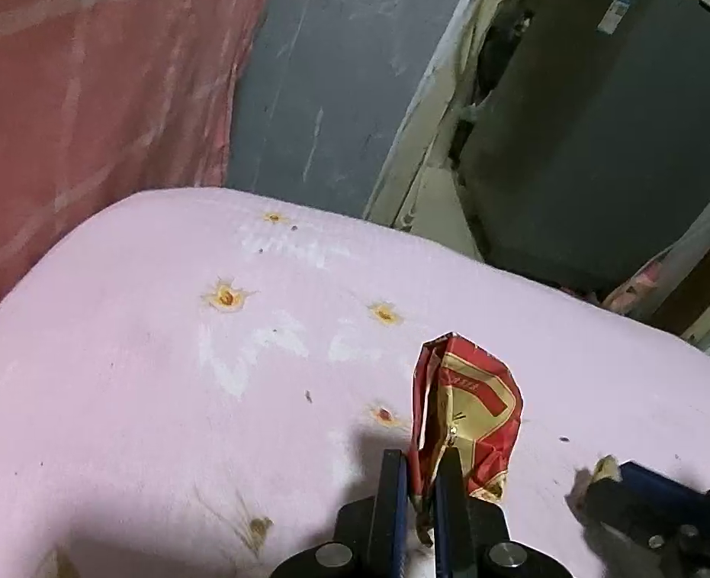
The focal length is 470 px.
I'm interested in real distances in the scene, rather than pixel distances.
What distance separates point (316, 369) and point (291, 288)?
0.04 m

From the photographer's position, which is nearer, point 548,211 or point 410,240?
point 410,240

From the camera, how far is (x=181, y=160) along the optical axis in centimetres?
35.7

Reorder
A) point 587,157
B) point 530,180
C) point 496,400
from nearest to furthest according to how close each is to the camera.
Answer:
point 496,400
point 587,157
point 530,180

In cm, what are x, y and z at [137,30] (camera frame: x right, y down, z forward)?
(-11.7, -13.6, 19.9)

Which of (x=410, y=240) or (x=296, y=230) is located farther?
(x=410, y=240)

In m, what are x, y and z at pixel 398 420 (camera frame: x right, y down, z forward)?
(0.015, 0.048, 0.165)

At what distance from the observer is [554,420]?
0.19 meters

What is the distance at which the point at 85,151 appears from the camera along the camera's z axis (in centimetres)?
20.6

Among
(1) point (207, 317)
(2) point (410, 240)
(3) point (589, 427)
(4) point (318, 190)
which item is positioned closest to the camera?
(1) point (207, 317)

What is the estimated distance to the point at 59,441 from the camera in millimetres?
117

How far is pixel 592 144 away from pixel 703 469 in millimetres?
877

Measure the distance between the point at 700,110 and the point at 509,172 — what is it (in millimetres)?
514

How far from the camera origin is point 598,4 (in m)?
0.82

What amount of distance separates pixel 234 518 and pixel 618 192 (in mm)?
1111

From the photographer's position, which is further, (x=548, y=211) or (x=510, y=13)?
(x=510, y=13)

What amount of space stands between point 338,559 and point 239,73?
47.6 centimetres

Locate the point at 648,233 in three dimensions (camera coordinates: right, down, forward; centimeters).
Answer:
(75.1, -16.5, 103.7)

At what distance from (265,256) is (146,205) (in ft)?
0.23

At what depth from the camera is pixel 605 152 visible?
90.0 centimetres

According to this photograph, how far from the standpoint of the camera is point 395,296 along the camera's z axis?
21.1cm

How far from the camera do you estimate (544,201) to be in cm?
101.0

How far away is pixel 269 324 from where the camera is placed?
0.17 meters
